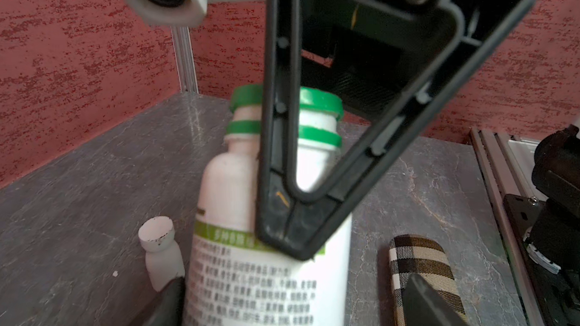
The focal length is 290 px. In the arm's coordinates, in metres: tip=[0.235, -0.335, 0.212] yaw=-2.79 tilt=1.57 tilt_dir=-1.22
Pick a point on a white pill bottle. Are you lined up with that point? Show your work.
White pill bottle: pixel (265, 304)
Going straight down, the gripper lands at: (292, 294)
Gap right in the picture ~ -0.006 m
Gap up in the picture ~ -0.015 m
Picture right, in the arm's axes = (cos(yaw), sin(yaw)) = (cos(-2.79), sin(-2.79)) = (-0.939, -0.344)
Picture up, in the arm's axes = (-sin(yaw), cos(yaw)) = (0.344, -0.939)
Move = gap right * picture right + gap up * picture up = -0.006 * (-0.939, -0.344) + (-0.015) * (0.344, -0.939) = (0.000, 0.016) m
New position = tip + move = (0.235, -0.335) + (0.000, 0.016) = (0.235, -0.319) m
Length of the move = sqrt(0.000**2 + 0.016**2) = 0.016 m
Lined up (within 0.02 m)? 0.016 < 0.02, so yes
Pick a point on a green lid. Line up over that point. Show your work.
Green lid: pixel (311, 98)
Going straight down, the gripper lands at: (292, 294)
Gap right in the picture ~ 0.006 m
Gap up in the picture ~ 0.015 m
Picture right, in the arm's axes = (cos(yaw), sin(yaw)) = (cos(-2.79), sin(-2.79)) = (-0.939, -0.344)
Picture up, in the arm's axes = (-sin(yaw), cos(yaw)) = (0.344, -0.939)
Move = gap right * picture right + gap up * picture up = 0.006 * (-0.939, -0.344) + 0.015 * (0.344, -0.939) = (0.000, -0.016) m
New position = tip + move = (0.235, -0.335) + (0.000, -0.016) = (0.235, -0.351) m
Length of the move = sqrt(0.000**2 + (-0.016)**2) = 0.016 m
Already lined up (within 0.02 m)? 0.016 < 0.02, so yes
